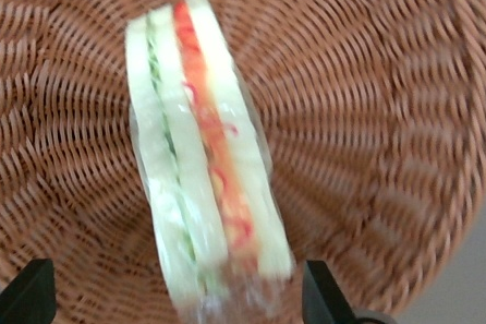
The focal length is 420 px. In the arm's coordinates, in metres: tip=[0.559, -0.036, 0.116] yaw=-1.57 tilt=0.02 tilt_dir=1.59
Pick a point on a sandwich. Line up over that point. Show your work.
Sandwich: at (198, 181)
Spot straight below the gripper: (183, 260)
Error right in the image ≈ 0.007 m
Error up in the image ≈ 0.030 m
Image right, in the arm's axes = (cos(yaw), sin(yaw)) = (cos(-1.57), sin(-1.57)) = (0.001, -1.000)
Image up, in the arm's axes = (-sin(yaw), cos(yaw)) = (1.000, 0.001)
Move = error right × image right + error up × image up = 0.007 × (0.001, -1.000) + 0.030 × (1.000, 0.001) = (0.030, -0.007) m
Target = tip + move = (0.559, -0.036) + (0.030, -0.007) = (0.589, -0.043) m
Length of the move = √(0.030² + (-0.007)²) = 0.031 m
Lined up before moving (within 0.02 m)? 0.031 ≥ 0.02, so no
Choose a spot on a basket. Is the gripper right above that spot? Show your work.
Basket: at (26, 83)
Spot straight below the gripper: (183, 260)
Error right in the image ≈ -0.097 m
Error up in the image ≈ 0.066 m
Image right, in the arm's axes = (cos(yaw), sin(yaw)) = (cos(-1.57), sin(-1.57)) = (0.001, -1.000)
Image up, in the arm's axes = (-sin(yaw), cos(yaw)) = (1.000, 0.001)
Move = error right × image right + error up × image up = -0.097 × (0.001, -1.000) + 0.066 × (1.000, 0.001) = (0.066, 0.097) m
Target = tip + move = (0.559, -0.036) + (0.066, 0.097) = (0.625, 0.061) m
Length of the move = √(0.066² + 0.097²) = 0.117 m
Lined up (within 0.02 m)? 0.117 ≥ 0.02, so no
